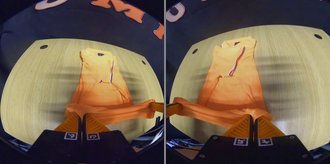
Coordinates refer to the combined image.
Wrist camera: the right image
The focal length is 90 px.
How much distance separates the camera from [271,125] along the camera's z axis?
10.3 centimetres

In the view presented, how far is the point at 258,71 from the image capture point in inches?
11.25

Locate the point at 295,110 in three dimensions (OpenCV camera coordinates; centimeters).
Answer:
(13.3, 9.2, 19.6)

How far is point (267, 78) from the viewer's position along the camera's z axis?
26.6 centimetres

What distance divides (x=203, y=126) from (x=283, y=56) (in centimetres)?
44.1

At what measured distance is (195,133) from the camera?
9.26 inches

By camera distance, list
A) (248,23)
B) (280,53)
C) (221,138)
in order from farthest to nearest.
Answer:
(248,23) → (280,53) → (221,138)

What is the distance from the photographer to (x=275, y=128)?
0.094 m

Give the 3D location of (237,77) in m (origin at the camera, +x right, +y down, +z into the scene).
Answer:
(-0.034, -0.020, 0.283)

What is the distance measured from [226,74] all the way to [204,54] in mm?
295

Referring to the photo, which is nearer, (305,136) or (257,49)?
(305,136)

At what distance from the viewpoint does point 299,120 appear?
0.178 metres

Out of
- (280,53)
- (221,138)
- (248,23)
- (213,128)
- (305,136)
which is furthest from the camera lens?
(248,23)

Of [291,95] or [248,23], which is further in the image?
[248,23]

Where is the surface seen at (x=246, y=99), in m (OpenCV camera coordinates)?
(-0.005, 0.060, 0.240)

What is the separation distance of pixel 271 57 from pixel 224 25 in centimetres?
45.1

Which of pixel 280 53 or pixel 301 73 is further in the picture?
pixel 280 53

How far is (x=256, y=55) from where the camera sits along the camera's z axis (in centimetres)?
32.5

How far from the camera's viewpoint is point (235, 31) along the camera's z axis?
476 millimetres

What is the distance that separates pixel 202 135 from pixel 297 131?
0.332m

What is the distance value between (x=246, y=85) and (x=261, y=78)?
0.182 ft

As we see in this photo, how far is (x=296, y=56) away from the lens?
27.3 centimetres

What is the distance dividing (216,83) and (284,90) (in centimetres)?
23.3
